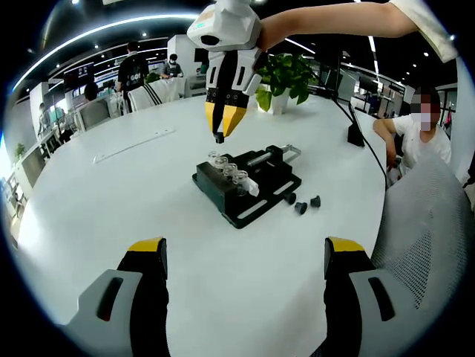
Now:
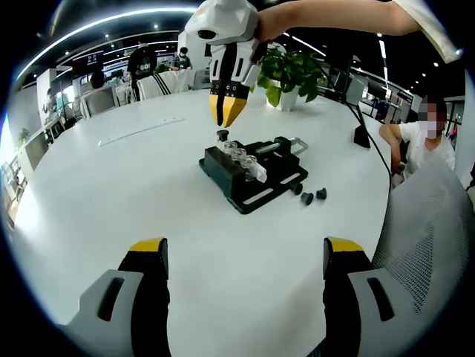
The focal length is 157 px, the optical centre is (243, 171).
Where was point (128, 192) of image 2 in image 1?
[125, 211]
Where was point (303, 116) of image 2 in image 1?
[295, 118]
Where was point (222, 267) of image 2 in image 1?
[220, 281]
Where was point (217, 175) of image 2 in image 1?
[211, 191]
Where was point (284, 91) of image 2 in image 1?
[275, 95]
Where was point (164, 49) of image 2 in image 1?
[154, 57]
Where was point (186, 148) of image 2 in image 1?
[179, 162]
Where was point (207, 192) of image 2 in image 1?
[202, 208]
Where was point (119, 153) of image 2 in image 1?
[114, 170]
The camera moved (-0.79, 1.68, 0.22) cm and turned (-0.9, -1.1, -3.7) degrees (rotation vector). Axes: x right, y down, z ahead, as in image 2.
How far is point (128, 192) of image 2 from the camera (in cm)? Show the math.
Match in image 1: (125, 211)
Lens distortion: too large to triangulate
Depth ≈ 20.5 cm
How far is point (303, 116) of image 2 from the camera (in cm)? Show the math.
Match in image 1: (295, 118)
Lens distortion: too large to triangulate
Depth ≈ 63.2 cm
